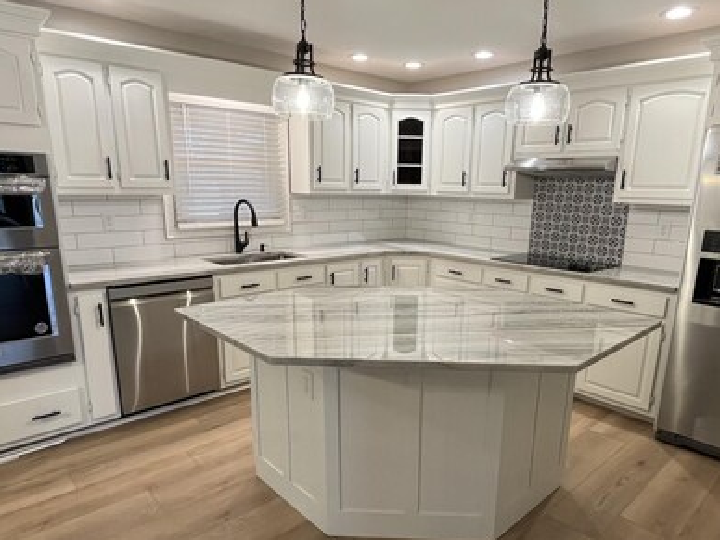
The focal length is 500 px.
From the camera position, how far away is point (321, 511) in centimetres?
210

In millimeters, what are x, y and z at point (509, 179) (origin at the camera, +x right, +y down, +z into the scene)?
(1230, -725, 4057)

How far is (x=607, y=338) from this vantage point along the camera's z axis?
175cm

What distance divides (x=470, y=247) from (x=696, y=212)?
221 centimetres

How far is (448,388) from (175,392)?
215 cm

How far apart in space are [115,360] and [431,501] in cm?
212

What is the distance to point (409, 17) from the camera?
322 centimetres

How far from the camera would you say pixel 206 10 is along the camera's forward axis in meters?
3.20

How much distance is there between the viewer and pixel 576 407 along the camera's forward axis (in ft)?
11.1

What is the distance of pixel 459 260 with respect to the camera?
13.5ft

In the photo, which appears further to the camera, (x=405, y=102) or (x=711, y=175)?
(x=405, y=102)

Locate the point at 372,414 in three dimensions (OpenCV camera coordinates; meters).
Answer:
(0.05, 0.59, 1.96)

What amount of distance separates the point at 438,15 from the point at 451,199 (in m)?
1.99

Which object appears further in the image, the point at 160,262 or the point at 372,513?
the point at 160,262

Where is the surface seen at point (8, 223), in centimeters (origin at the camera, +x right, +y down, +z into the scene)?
(-178, -22, 264)

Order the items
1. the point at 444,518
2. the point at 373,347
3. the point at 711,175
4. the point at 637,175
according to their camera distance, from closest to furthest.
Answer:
the point at 373,347 → the point at 444,518 → the point at 711,175 → the point at 637,175

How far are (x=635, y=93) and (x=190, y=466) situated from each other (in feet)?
11.8

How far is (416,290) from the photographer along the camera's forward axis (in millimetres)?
2671

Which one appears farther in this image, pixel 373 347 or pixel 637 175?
pixel 637 175

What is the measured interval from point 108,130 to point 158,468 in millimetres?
2033

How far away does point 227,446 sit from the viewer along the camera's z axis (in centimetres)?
287

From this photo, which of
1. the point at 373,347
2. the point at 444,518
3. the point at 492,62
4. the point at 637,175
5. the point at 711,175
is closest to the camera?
the point at 373,347

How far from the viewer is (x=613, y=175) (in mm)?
3628
